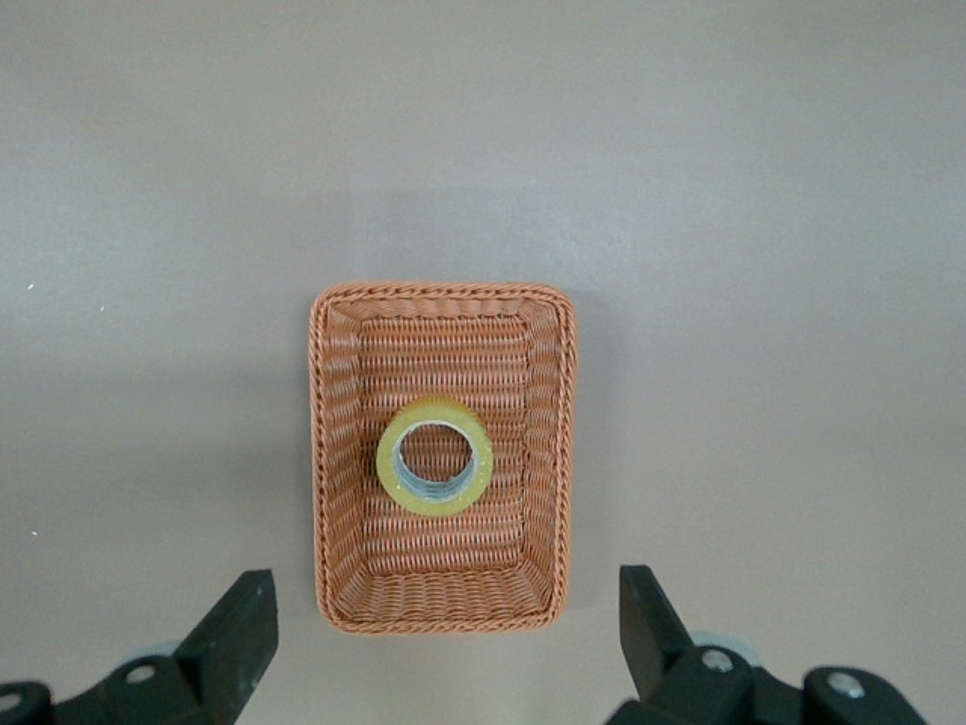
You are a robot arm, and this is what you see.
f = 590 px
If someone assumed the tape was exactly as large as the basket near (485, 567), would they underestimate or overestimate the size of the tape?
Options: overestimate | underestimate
overestimate
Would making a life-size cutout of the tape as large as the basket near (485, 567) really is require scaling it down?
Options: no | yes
no
